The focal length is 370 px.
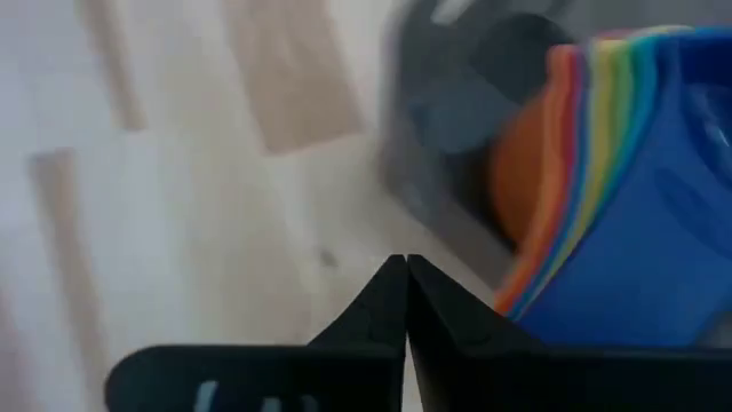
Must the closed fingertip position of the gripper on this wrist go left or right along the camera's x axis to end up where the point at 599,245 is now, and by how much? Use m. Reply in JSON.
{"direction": "right", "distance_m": 0.050}

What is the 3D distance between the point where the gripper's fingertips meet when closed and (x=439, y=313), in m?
0.04

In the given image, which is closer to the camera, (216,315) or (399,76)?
(216,315)

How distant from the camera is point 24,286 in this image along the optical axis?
0.13 meters

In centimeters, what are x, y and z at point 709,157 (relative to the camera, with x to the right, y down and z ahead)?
(8.6, -1.3, 9.3)

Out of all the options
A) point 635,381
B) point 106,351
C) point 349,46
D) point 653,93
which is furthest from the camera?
point 349,46

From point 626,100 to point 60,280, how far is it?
0.628ft

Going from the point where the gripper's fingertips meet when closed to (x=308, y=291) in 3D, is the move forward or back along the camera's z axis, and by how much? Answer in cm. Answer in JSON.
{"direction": "forward", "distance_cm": 3.5}

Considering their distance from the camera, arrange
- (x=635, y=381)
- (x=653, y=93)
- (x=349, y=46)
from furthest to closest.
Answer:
(x=349, y=46)
(x=653, y=93)
(x=635, y=381)

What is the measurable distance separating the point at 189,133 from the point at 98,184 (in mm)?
39

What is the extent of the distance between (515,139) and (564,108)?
28 mm

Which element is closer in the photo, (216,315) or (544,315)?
(544,315)

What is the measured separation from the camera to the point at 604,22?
0.572 feet

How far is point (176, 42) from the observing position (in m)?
0.15

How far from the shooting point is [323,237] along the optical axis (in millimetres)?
149

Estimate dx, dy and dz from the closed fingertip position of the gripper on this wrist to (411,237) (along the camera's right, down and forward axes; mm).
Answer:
(6, -7, 44)

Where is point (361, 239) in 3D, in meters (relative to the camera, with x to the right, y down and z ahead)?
(-0.004, 0.012, 0.150)

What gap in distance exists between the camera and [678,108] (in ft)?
0.30

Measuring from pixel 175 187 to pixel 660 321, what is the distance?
6.52 inches

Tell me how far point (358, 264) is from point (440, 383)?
0.272 feet

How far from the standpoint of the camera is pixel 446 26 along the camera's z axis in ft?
0.55

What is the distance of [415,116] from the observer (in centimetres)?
16.0

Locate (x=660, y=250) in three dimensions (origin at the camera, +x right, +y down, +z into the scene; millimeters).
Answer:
(76, 11, 96)

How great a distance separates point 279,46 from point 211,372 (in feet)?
0.50

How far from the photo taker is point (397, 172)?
15.6 cm

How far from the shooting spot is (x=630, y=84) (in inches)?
3.68

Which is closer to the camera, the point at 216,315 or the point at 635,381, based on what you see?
the point at 635,381
